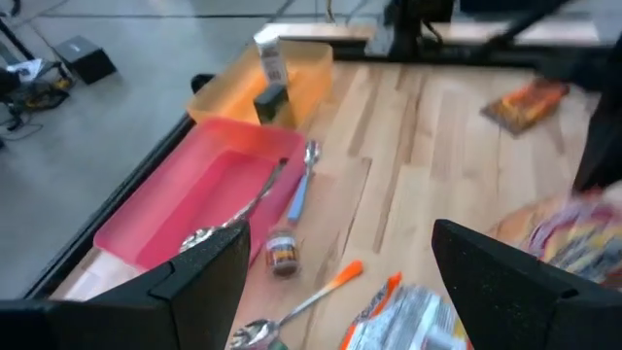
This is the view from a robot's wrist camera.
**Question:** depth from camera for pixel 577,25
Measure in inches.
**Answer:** The camera sees pixel 577,25 at a depth of 25.5 inches.

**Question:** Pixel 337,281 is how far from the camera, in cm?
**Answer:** In camera coordinates, pixel 337,281 has a depth of 37.1 centimeters.

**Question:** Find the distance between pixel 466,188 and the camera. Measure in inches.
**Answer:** The range from the camera to pixel 466,188 is 17.0 inches.

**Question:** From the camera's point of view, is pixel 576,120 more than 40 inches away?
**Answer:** Nope

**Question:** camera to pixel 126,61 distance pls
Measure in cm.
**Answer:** The camera is separated from pixel 126,61 by 299.3 centimeters.

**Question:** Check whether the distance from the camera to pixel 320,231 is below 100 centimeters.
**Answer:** Yep

